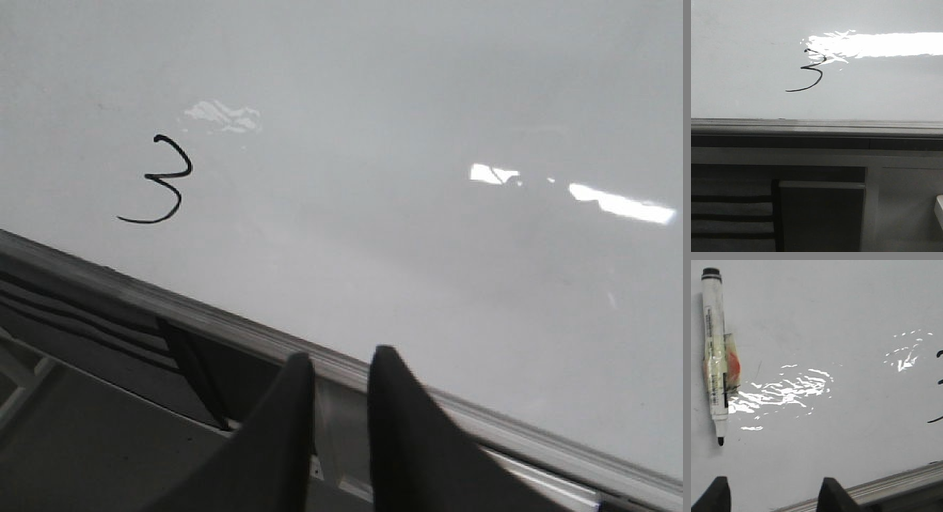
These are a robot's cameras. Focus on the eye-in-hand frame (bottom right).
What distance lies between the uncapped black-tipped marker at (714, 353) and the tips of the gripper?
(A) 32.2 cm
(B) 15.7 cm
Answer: (B)
